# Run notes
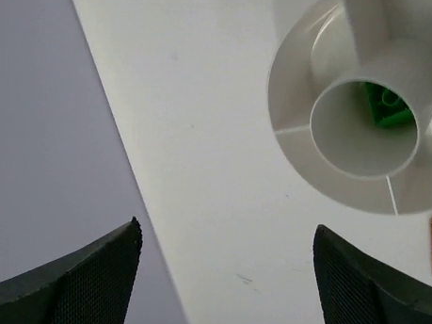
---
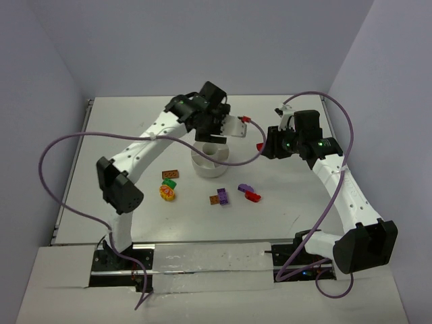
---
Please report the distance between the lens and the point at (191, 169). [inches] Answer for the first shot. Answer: 19.5
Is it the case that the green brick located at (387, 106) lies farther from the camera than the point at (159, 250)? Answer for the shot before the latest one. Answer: Nope.
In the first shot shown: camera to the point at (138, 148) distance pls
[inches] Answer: 21.4
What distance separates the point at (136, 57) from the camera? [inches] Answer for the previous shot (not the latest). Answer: 17.9
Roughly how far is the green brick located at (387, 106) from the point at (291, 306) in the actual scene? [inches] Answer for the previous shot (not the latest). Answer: 14.4
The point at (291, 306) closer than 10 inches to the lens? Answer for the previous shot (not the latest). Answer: Nope.
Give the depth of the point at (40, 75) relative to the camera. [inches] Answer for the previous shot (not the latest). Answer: 18.0
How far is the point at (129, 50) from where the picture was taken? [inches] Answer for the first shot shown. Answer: 17.9
